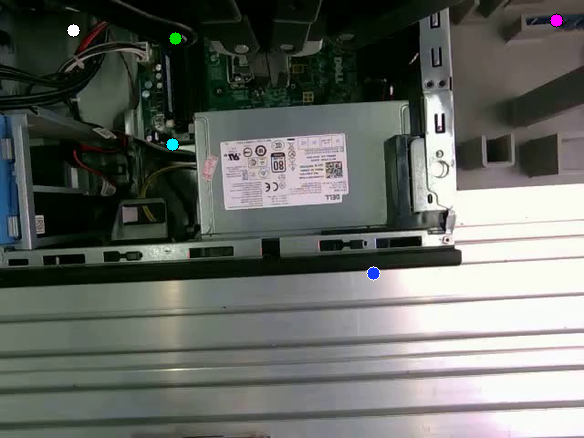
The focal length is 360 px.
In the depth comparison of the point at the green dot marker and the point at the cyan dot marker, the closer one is the point at the green dot marker.
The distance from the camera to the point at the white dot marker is 0.378 metres.
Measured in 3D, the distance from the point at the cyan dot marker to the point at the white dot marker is 0.165 metres.
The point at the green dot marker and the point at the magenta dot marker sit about 0.391 metres from each other.
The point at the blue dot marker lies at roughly 0.381 metres from the camera.
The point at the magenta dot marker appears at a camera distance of 0.342 metres.
